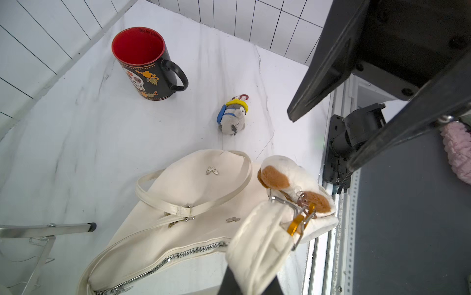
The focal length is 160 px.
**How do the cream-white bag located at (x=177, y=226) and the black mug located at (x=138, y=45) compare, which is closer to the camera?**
the cream-white bag

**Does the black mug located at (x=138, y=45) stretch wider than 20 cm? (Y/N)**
N

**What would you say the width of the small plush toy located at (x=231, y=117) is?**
roughly 6.2 cm

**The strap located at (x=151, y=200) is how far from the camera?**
roughly 26.7 cm

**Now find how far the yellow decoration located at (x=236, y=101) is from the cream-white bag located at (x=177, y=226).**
roughly 27.8 cm

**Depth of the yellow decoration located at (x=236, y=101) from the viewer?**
roughly 40.3 cm

